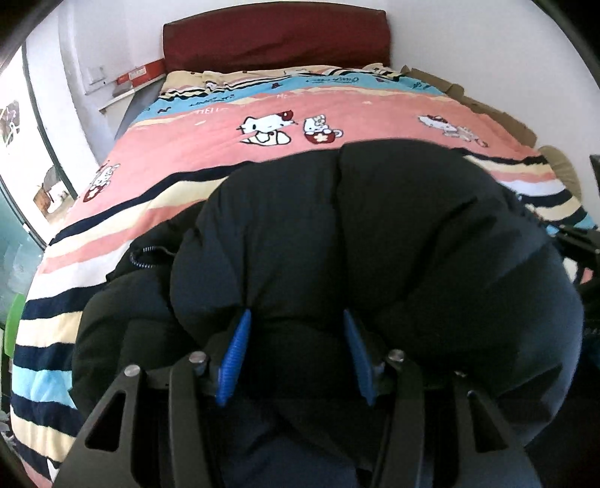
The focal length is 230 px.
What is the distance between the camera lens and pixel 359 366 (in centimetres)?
7.8

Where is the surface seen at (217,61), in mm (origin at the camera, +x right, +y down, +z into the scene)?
(-448, -1078, 910)

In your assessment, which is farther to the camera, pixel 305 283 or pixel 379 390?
pixel 305 283

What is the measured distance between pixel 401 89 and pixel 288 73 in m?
0.580

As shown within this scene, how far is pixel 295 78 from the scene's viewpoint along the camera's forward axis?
844 mm

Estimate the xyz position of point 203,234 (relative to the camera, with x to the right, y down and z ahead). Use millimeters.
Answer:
(-55, -10, 129)

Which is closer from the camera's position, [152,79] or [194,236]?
[194,236]

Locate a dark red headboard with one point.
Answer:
(278, 38)

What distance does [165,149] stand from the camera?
41.9cm

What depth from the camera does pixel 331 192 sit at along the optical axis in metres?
0.135

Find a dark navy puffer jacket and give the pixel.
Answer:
(375,233)

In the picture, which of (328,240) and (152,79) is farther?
(152,79)

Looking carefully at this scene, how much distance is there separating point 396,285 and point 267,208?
8.3 centimetres

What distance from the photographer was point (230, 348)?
0.267 feet

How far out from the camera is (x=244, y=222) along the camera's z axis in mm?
131

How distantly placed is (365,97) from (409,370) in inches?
33.97

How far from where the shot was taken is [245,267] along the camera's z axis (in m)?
0.123

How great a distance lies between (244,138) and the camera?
412 mm

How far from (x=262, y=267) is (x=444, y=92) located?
1.301m
